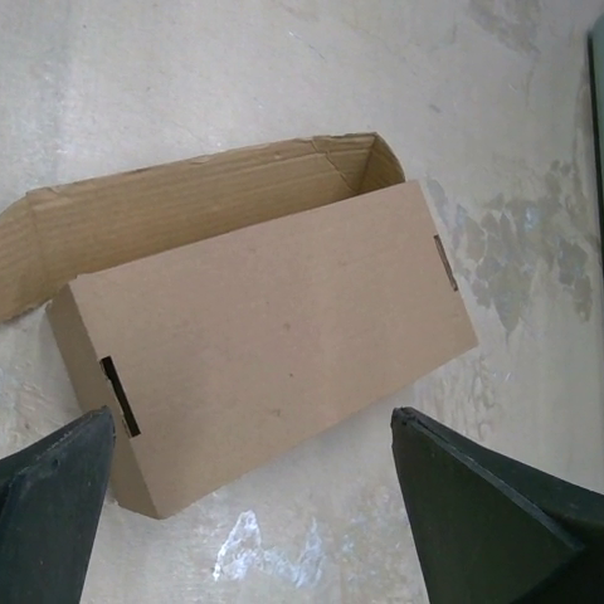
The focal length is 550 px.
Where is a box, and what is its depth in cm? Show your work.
Pixel: (240, 269)
Opposite edges: (148, 169), (298, 442)
Span in pixels = √((298 - 148)² + (442 - 169)²) = 311 px
Real span ≈ 13.1 cm
Distance = focal length · real span / span in pixels = 550 · 13.1 / 311 = 23.2 cm
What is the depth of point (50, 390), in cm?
23.2
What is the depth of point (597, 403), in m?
0.395
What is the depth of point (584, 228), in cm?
42.5
